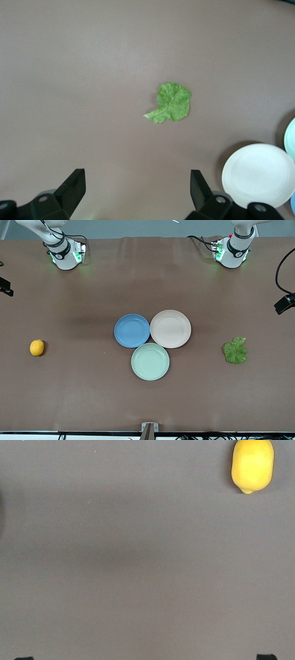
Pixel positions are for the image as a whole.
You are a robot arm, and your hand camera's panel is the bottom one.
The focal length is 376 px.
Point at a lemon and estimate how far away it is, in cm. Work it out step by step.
Position in the image: (253, 461)
Endpoints: (231, 463), (274, 463)
Size in pixels = 274 − 231 = 43 px
Real size ≈ 6.0 cm
Distance = focal length × real size / size in pixels = 376 × 6.0 / 43 = 52.5 cm
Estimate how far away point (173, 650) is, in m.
0.67
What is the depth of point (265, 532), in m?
0.61
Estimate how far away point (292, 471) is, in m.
0.58
